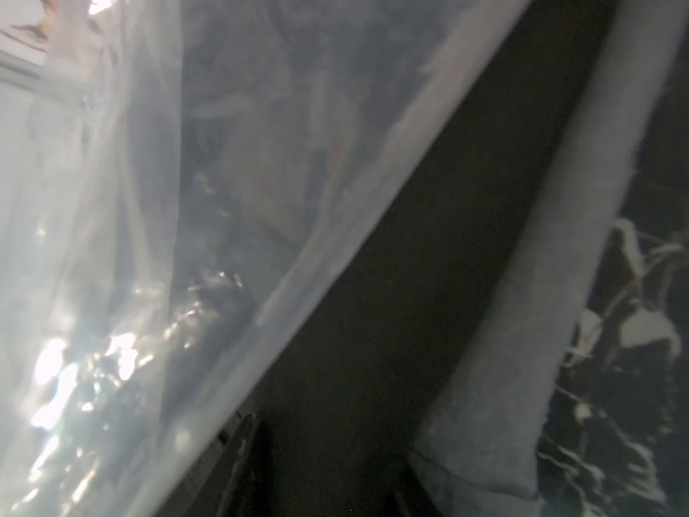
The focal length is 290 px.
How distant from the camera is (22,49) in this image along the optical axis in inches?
15.09

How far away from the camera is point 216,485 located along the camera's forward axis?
0.217ft

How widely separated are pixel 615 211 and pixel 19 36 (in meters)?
0.671

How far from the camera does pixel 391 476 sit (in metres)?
0.075

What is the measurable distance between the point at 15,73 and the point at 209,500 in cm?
65.9

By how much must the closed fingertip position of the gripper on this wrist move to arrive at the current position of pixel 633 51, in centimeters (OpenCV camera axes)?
(8.1, -9.9, -1.4)

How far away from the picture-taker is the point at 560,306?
0.285 feet

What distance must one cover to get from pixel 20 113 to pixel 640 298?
690 mm

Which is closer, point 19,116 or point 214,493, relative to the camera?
point 214,493

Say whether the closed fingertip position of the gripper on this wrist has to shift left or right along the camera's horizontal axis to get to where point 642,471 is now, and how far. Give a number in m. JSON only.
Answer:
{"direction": "right", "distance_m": 0.082}

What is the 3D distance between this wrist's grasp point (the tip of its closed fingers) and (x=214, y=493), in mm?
36

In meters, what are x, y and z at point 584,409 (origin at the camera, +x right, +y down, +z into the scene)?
(0.063, 0.037, 0.084)

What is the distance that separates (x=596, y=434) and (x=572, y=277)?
1.49 inches

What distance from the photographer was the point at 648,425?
3.07 inches

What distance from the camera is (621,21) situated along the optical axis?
81 mm

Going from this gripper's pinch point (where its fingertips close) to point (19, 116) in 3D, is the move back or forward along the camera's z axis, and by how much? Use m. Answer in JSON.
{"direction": "forward", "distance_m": 0.298}

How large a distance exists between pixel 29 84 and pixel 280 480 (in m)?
0.658

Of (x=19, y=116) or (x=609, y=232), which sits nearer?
(x=609, y=232)

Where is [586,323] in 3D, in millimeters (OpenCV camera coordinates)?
(64, 16, 84)

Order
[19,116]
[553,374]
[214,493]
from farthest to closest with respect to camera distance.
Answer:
[19,116]
[553,374]
[214,493]

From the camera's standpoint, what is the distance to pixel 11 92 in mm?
388

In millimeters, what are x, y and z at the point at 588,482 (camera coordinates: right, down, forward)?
(63, 55, 83)

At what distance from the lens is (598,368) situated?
83 mm

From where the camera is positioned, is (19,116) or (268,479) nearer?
(268,479)

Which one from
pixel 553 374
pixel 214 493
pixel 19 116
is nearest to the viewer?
pixel 214 493

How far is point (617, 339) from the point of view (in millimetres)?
81
